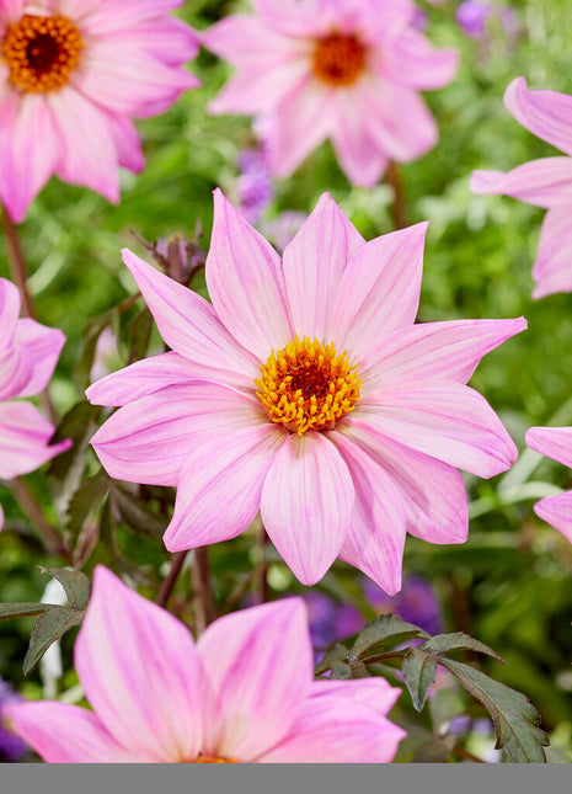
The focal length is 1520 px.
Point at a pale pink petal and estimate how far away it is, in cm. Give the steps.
Pixel: (140, 673)
Endpoints: (96, 568), (180, 760)
Apparent span = sqrt((180 - 96)^2 + (760 - 568)^2) = 210 px
Physical span: about 4.1 cm
Depth = focal length * physical span / apparent span = 1520 * 4.1 / 210 = 29.7 cm
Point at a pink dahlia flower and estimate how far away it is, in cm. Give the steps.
Pixel: (308, 397)
Endpoints: (97, 382), (514, 452)
Apparent span = sqrt((514 - 97)^2 + (452 - 382)^2) = 423 px
Physical span: about 10.2 cm
Depth = focal length * physical span / apparent span = 1520 * 10.2 / 423 = 36.7 cm
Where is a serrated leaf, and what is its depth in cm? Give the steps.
Pixel: (504, 713)
Endpoints: (445, 657), (545, 762)
Apparent span = sqrt((545 - 445)^2 + (762 - 657)^2) = 145 px
Physical span: about 3.3 cm
Depth = focal length * physical span / apparent span = 1520 * 3.3 / 145 = 34.6 cm
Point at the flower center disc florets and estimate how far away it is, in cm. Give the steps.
Pixel: (308, 385)
Endpoints: (258, 388), (361, 384)
Apparent span = sqrt((361 - 258)^2 + (388 - 384)^2) = 103 px
Physical span: about 2.5 cm
Depth = focal length * physical span / apparent span = 1520 * 2.5 / 103 = 36.9 cm
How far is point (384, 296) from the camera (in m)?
0.374
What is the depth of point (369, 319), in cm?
37.9
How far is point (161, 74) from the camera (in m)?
0.494
